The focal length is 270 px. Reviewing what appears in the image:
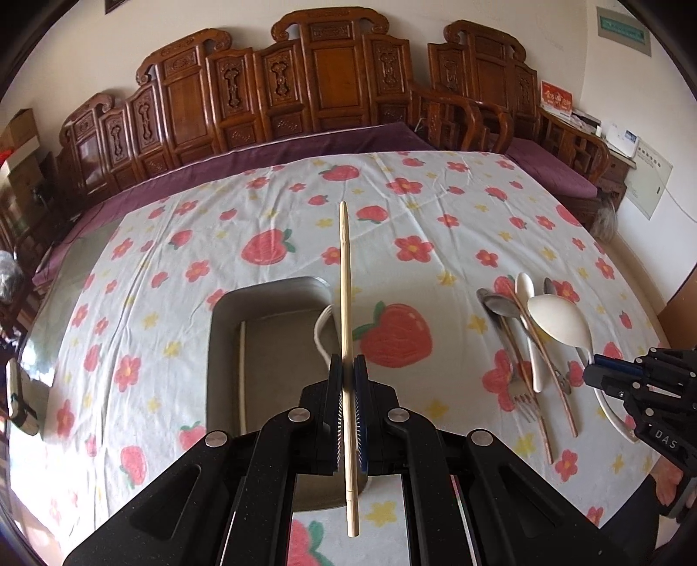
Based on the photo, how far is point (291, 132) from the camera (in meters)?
1.02

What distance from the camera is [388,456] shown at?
67 millimetres

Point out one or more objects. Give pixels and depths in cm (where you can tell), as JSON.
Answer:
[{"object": "grey rectangular metal tin", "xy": [226, 314], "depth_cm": 26.3}, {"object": "carved wooden chairs", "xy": [313, 87], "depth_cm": 90.4}, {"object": "single pale wooden chopstick", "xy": [346, 331]}, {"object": "strawberry-print worktop", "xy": [435, 227], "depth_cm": 38.9}]

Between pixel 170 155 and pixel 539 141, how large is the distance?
1.97 m

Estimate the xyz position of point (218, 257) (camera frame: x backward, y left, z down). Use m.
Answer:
(-0.374, 0.199, -0.059)

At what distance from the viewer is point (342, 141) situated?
0.92 meters

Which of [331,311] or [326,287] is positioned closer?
[326,287]

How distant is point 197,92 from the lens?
31.86 inches

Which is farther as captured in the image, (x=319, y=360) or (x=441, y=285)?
(x=441, y=285)

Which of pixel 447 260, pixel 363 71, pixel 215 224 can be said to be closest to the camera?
pixel 447 260

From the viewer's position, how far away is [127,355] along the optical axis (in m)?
0.27

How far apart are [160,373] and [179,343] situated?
4.6 centimetres

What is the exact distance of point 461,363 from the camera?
254 millimetres

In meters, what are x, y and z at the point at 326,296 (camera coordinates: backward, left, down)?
(-0.271, 0.021, 0.000)

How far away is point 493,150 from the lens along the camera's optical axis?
70.0cm

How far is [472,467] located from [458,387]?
20.0cm

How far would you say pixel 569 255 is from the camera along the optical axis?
1.132ft

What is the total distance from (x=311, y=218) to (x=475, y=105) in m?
0.64
